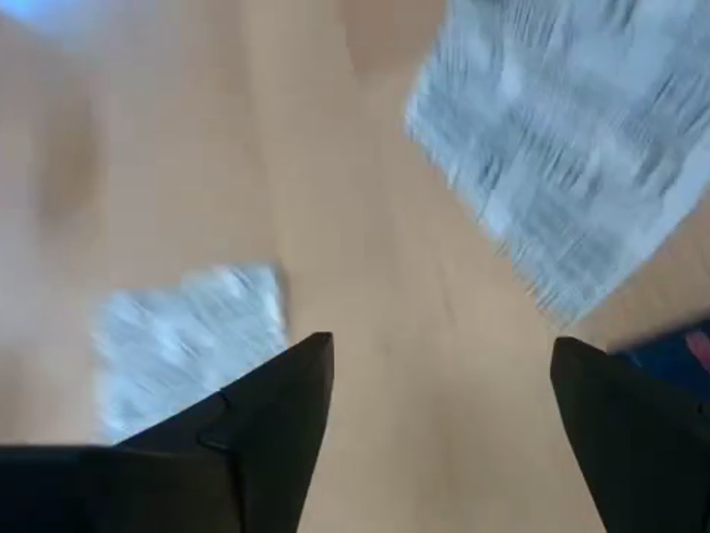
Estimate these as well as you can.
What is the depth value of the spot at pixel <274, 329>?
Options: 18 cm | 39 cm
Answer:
18 cm
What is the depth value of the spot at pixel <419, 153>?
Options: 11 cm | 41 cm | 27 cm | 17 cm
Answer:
17 cm
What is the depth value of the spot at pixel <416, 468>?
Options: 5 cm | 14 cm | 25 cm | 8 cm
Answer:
14 cm
